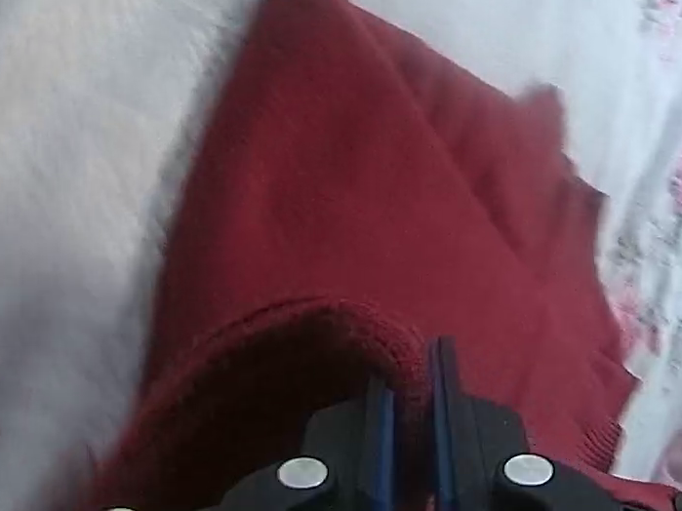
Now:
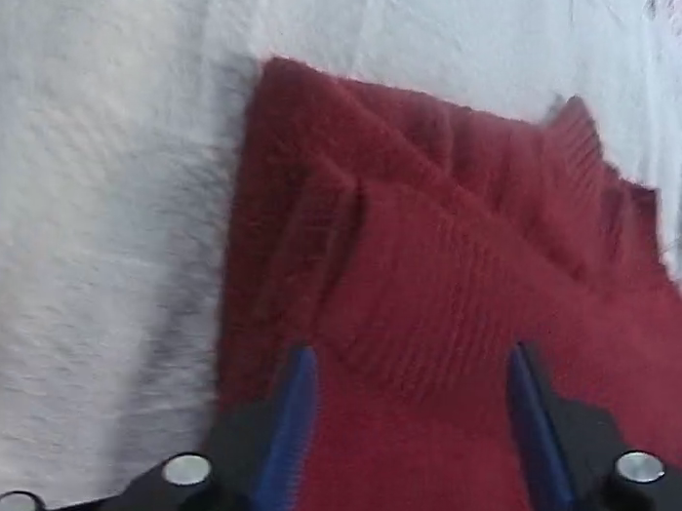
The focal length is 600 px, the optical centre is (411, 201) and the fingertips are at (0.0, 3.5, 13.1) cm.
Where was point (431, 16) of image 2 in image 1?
out of view
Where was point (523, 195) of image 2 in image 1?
[483, 157]
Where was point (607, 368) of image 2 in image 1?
[524, 343]
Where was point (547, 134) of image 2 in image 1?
[517, 109]
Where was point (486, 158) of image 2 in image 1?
[458, 112]
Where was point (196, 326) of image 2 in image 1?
[162, 186]
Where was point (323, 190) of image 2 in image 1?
[309, 94]
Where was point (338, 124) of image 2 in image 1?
[340, 38]
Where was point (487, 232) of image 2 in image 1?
[443, 179]
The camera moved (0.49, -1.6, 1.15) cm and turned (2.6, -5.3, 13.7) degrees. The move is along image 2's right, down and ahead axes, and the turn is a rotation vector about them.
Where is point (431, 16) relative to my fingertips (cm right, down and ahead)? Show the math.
In image 1: out of view, so can't triangulate
Depth by eye ≈ 25.9 cm
Right of the camera ≈ 0.9 cm
Down from the camera ≈ -8.3 cm
From the fingertips = (right, down, depth) − fingertips = (0.9, -8.3, 25.9) − (0.0, 3.5, 13.1) = (0.9, -11.8, 12.8) cm
Would the fingertips close on that exact spot? no
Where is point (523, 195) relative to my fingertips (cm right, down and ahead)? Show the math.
In image 1: (483, 157)
Lens distortion: small
With the camera's turn undone = (483, 157) rotated by (-2.6, 5.3, -13.7) degrees = (530, 161)
Parallax in y = 161 − 195 = -34 px
Pixels from centre = 161 − 201 = -40 px
Depth = (focal length × move down − pixels from centre × move ahead) / parallax = (600 × (-1.6) − (-40) × 1.15) / (-34) = (-960 − (-46)) / (-34) = -914 / (-34) = 26.9 cm
Right of the camera = (x − centre x) × depth / focal length = (523 − 411) × 26.9 / 600 = 5.0 cm
Down from the camera = (y − centre y) × depth / focal length = (195 − 201) × 26.9 / 600 = -0.3 cm
From the fingertips = (right, down, depth) − fingertips = (5.0, -0.3, 26.9) − (0.0, 3.5, 13.1) = (5.0, -3.8, 13.8) cm
Would the fingertips close on that exact spot? no
